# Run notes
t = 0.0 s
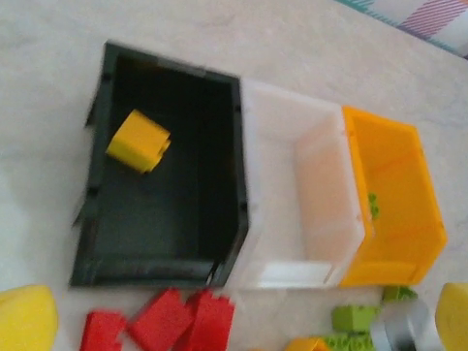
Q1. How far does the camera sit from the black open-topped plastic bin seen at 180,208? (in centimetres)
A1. It's roughly 35.7 cm from the lens.

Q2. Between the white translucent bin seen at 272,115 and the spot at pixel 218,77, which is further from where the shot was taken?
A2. Farther: the white translucent bin seen at 272,115

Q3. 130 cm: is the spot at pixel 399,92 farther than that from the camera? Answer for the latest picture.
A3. no

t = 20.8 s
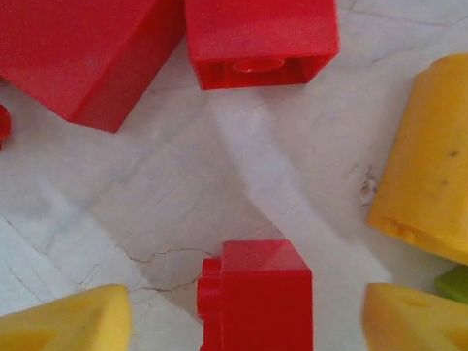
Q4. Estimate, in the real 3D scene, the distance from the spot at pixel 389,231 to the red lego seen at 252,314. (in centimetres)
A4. Close to 4.6 cm.

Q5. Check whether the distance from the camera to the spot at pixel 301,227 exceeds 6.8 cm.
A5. yes

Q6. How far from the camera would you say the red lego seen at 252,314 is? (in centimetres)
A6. Close to 7.5 cm.

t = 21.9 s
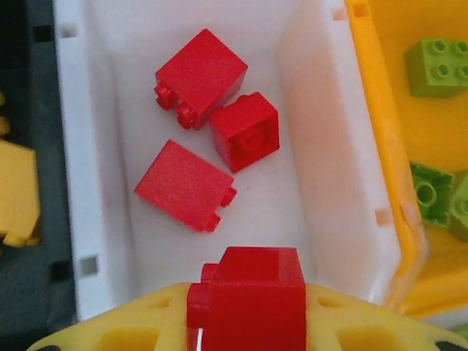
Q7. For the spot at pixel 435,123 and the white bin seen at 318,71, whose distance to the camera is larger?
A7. The spot at pixel 435,123 is the more distant one.

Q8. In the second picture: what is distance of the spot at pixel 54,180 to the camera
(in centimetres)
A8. Around 10.9 cm.

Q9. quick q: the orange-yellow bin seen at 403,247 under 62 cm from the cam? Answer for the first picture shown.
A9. yes

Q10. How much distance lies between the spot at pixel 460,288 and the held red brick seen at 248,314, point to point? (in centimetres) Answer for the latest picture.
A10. Around 16.3 cm.

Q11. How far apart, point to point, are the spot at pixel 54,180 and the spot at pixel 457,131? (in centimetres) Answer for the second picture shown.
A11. About 10.6 cm apart.

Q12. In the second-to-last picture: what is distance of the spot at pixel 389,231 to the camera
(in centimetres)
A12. The depth is 9.9 cm.

